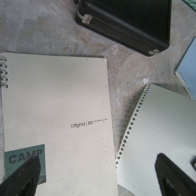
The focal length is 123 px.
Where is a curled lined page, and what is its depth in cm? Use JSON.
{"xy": [171, 132], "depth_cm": 23.9}
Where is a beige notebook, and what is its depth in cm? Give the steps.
Pixel: (57, 109)
Edge pixels: (3, 128), (111, 119)
Span in pixels = √((111 - 3)² + (128 - 119)²) = 108 px
Actual span ≈ 18.7 cm
Depth = focal length × actual span / span in pixels = 123 × 18.7 / 108 = 21.3 cm
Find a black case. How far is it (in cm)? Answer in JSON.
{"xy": [123, 10], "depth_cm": 22.9}
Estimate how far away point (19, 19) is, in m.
0.215
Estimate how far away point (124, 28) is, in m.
0.235
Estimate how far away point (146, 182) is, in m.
0.244
